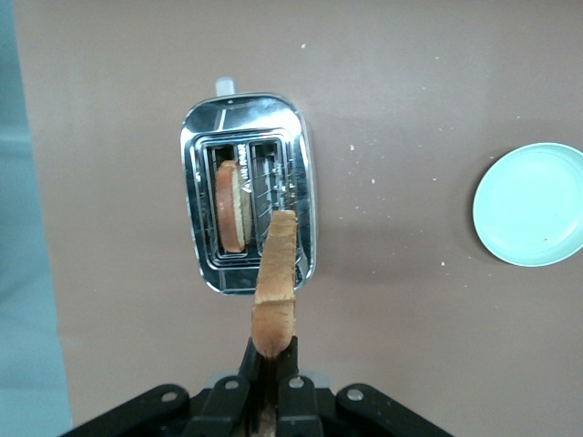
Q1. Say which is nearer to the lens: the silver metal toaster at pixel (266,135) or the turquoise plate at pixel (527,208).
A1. the silver metal toaster

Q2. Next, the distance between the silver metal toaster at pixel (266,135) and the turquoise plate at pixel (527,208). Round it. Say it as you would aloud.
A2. forty-five centimetres

